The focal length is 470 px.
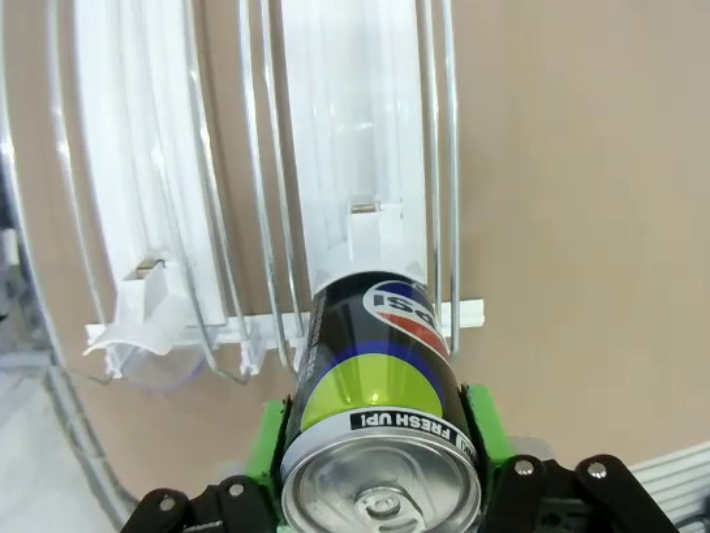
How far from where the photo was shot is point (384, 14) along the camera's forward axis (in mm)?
210

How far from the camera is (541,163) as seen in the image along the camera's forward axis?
24.1cm

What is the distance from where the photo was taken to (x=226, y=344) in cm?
27.9

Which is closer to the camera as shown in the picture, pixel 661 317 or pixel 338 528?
pixel 338 528

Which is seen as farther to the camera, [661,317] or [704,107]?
[661,317]

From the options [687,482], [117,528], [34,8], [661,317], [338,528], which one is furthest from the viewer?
[117,528]

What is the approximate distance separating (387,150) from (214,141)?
9.1 centimetres

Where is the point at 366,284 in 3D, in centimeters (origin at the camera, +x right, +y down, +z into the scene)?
(0.4, 0.7, 17.5)

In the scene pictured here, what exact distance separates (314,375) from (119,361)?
168 mm

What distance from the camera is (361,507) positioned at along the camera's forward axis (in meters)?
0.109

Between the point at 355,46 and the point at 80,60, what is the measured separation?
0.498 feet

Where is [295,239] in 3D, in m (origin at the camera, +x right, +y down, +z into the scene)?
(-0.033, -0.015, 0.254)

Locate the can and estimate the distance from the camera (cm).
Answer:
(378,381), 12.3 cm

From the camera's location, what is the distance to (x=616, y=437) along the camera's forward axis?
310 mm

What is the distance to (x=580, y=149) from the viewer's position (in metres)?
0.237

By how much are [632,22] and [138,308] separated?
0.306 meters

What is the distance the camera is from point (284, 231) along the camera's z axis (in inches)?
9.86

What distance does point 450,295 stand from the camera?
268 millimetres
